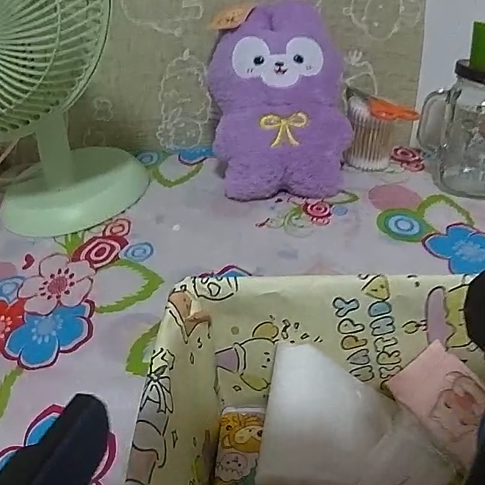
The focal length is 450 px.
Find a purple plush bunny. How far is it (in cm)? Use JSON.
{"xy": [278, 101], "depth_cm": 40.6}
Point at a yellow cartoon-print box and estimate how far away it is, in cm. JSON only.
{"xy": [168, 440], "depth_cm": 14.4}
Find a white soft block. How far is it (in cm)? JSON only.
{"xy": [323, 410], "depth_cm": 17.8}
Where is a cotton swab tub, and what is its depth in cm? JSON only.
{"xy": [371, 135], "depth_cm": 47.5}
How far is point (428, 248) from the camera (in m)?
0.385
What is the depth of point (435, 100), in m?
0.449
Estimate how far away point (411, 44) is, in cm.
48.9
